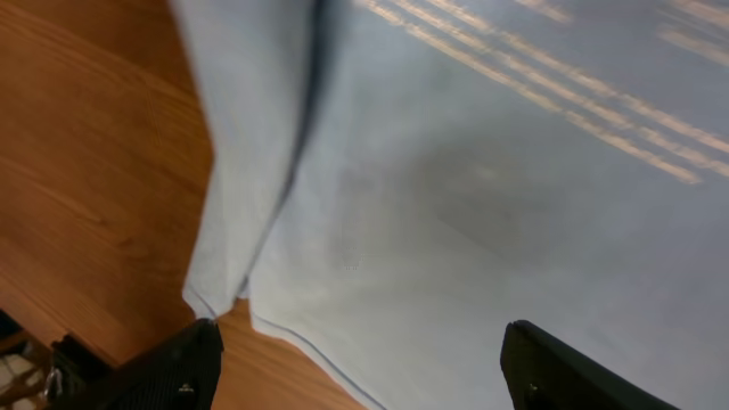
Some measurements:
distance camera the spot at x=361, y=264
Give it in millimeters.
256 millimeters
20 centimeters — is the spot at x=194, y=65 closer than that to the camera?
no
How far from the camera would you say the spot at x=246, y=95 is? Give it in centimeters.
25.2 centimeters
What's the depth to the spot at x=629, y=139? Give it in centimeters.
17.4 centimeters
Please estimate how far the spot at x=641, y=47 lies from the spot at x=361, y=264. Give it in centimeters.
19.1 centimeters
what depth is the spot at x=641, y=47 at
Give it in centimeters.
16.2 centimeters
